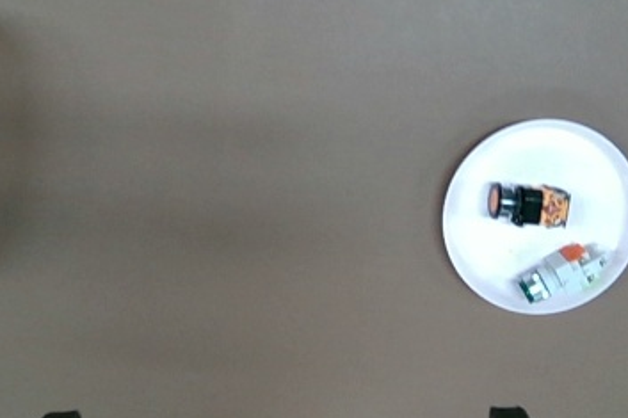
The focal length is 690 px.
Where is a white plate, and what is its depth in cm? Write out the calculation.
Pixel: (554, 152)
Edges: (542, 120), (542, 313)
Span in the image = 313 − 120 = 193 px
Actual span ≈ 18.2 cm
Depth = focal length × actual span ÷ span in the image = 690 × 18.2 ÷ 193 = 65.1 cm
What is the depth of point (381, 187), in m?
0.650
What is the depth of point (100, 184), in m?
0.654
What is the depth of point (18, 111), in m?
0.643
